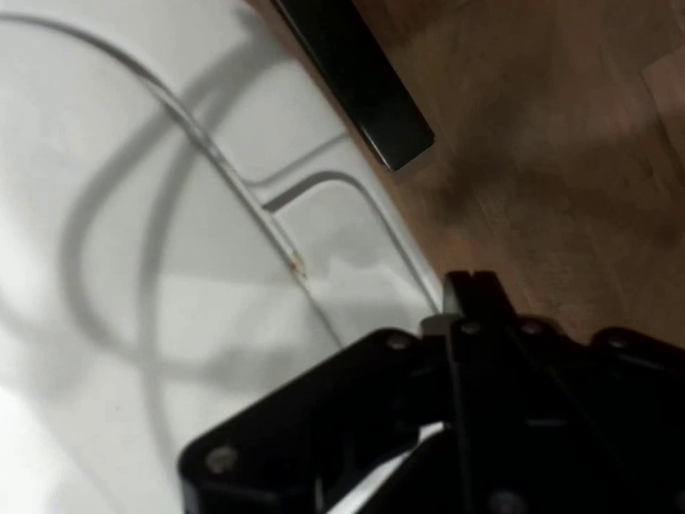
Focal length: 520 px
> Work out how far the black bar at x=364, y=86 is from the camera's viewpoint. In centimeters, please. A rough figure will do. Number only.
70
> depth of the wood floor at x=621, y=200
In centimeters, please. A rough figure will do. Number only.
86
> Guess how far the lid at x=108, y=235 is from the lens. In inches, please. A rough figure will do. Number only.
7
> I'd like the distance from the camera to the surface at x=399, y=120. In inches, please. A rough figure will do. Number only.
28
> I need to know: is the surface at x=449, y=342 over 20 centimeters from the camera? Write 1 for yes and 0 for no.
0
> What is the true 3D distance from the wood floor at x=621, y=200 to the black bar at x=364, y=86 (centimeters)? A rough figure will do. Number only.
49
